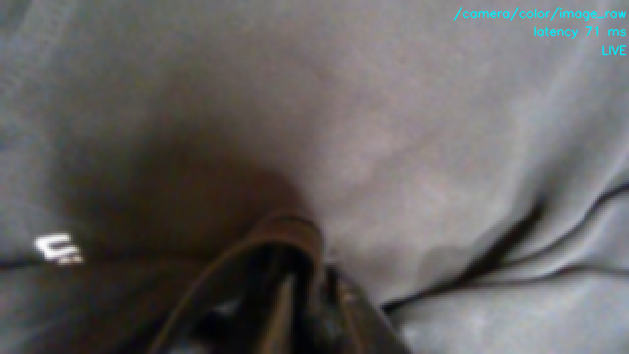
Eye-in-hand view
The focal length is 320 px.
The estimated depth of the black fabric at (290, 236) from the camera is 9 centimeters.
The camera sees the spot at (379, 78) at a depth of 12 centimeters.
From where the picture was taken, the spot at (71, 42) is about 9 centimeters away.
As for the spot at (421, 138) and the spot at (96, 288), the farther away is the spot at (421, 138).
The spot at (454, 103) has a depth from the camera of 12 centimeters.
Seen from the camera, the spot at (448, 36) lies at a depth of 12 centimeters.
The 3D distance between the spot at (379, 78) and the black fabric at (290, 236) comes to 7 centimeters.
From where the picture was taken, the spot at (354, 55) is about 11 centimeters away.
